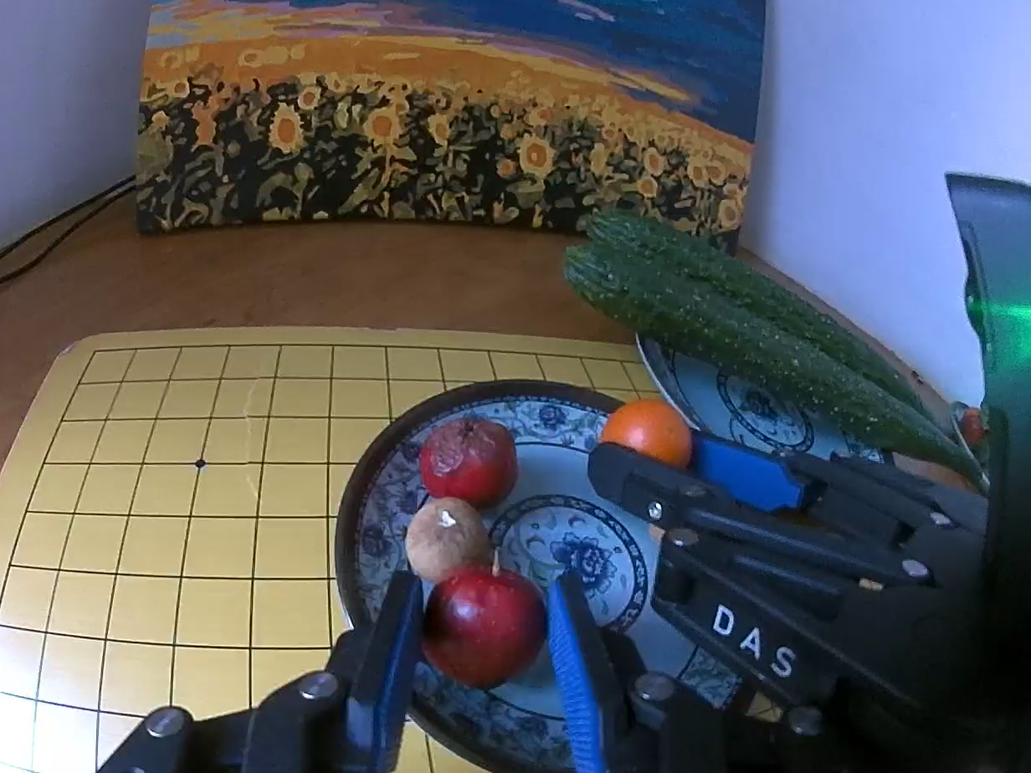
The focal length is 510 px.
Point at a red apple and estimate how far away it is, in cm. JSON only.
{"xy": [467, 457], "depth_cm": 14.9}
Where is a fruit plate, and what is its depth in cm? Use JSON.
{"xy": [551, 525], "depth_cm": 17.2}
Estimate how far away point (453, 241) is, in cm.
31.4
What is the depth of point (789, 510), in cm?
14.3
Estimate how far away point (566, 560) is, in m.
0.16
